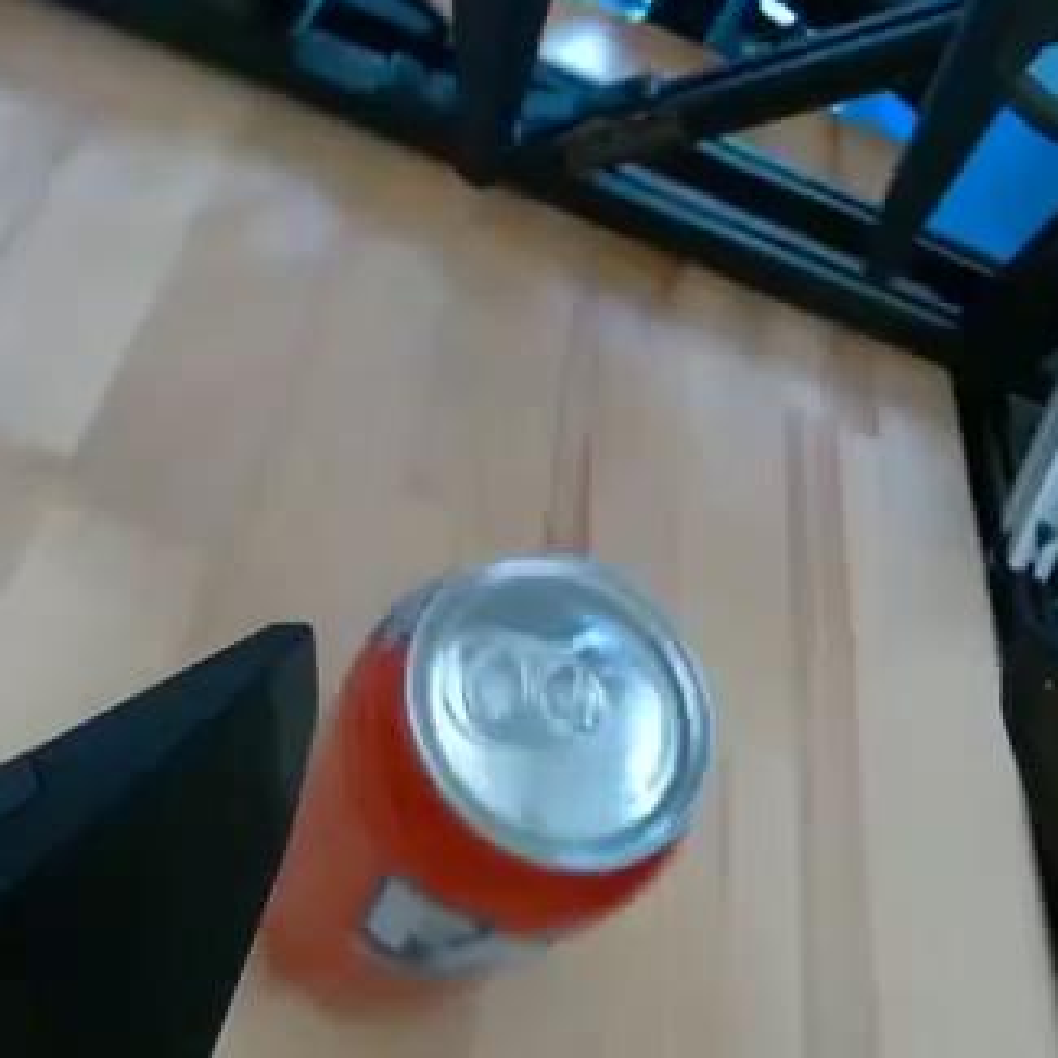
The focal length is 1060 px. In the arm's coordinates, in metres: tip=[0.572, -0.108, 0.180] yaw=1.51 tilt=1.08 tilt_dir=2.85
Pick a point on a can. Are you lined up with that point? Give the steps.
Can: at (506, 769)
Where the gripper would land if lowered straight down: (442, 872)
Error right in the picture ≈ 0.005 m
Error up in the picture ≈ 0.013 m
Picture right, in the arm's axes = (cos(yaw), sin(yaw)) = (cos(1.51), sin(1.51)) = (0.061, 0.998)
Picture up, in the arm's axes = (-sin(yaw), cos(yaw)) = (-0.998, 0.061)
Move = error right · picture right + error up · picture up = 0.005 · (0.061, 0.998) + 0.013 · (-0.998, 0.061) = (-0.013, 0.006) m
New position = tip + move = (0.572, -0.108) + (-0.013, 0.006) = (0.559, -0.102) m
Distance to move = √((-0.013)² + 0.006²) = 0.014 m
Lined up (within 0.02 m)? 0.014 < 0.02, so yes
